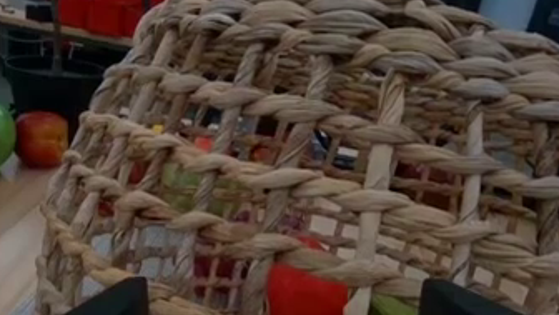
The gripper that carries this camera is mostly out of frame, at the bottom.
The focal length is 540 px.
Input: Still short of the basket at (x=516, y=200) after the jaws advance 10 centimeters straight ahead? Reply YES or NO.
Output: NO
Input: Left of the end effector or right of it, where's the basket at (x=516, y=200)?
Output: From what I can see, right.
